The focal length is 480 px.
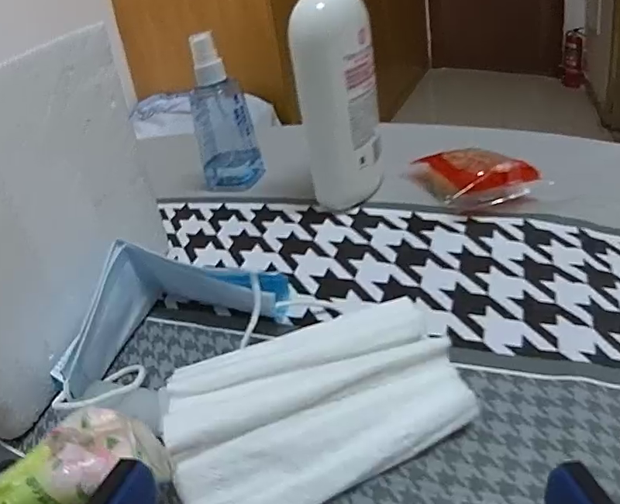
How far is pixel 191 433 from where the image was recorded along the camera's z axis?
15.9cm

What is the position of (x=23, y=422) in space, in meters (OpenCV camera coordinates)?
(-0.147, 0.079, 0.197)

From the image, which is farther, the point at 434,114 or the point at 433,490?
the point at 434,114

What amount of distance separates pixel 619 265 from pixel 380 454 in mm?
184

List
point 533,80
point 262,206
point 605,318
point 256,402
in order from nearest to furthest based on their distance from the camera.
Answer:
1. point 256,402
2. point 605,318
3. point 262,206
4. point 533,80

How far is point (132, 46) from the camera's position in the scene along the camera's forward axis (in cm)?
147.6

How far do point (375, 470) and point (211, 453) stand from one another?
0.060 metres

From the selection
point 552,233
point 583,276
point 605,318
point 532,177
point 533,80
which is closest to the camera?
point 605,318

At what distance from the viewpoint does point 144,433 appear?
14.5 cm

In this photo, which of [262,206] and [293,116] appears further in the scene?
[293,116]

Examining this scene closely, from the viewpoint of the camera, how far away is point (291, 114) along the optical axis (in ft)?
4.784

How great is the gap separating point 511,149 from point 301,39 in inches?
8.13

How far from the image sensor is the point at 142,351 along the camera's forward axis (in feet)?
0.783

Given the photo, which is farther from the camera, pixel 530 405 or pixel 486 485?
pixel 530 405

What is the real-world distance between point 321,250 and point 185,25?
1.373 meters

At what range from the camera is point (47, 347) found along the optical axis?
0.216 metres

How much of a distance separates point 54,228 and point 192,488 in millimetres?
148

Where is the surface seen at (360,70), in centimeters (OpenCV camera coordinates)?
(3.0, -11.4, 28.2)

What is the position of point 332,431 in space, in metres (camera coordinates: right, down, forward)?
(0.008, 0.065, 0.164)

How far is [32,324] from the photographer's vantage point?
0.680ft

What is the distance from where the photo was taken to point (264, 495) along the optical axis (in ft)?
0.491

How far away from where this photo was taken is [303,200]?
13.48 inches

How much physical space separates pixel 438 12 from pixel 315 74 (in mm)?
3588
